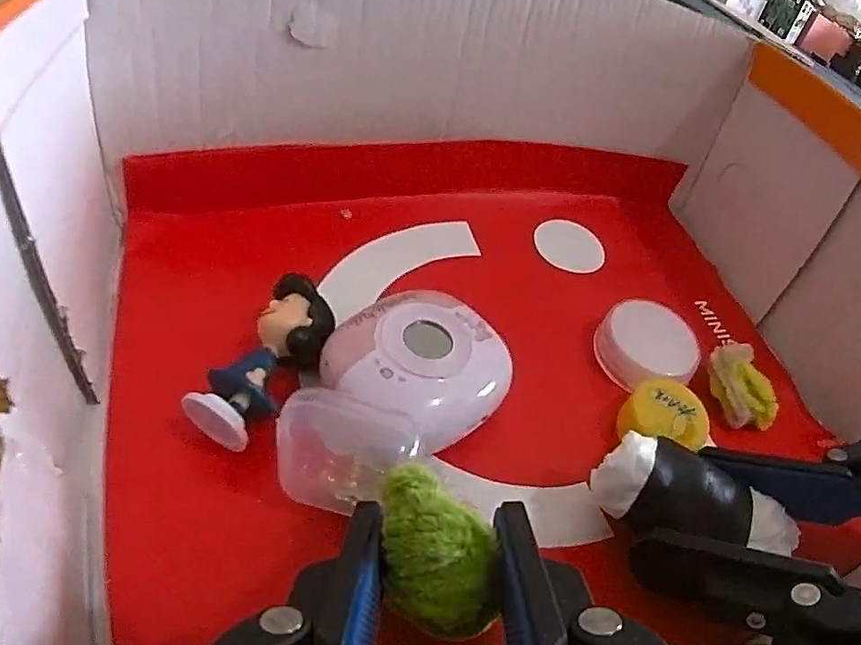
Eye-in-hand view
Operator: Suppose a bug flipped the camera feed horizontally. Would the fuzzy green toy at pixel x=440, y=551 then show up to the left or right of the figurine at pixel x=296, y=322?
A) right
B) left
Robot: B
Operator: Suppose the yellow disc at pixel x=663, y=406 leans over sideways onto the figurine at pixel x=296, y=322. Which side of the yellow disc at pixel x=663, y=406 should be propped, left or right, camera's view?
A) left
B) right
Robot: A
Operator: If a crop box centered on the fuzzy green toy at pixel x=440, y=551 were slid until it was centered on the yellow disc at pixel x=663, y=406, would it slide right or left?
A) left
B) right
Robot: B
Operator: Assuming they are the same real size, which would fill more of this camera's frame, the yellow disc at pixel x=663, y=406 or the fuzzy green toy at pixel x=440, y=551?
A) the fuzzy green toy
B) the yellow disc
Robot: A
